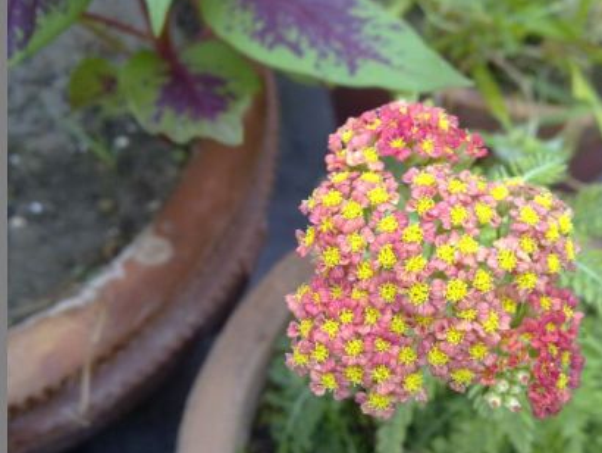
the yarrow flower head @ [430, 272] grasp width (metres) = 0.073
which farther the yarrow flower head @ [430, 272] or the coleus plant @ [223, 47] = coleus plant
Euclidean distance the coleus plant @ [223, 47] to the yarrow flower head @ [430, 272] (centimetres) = 17.6
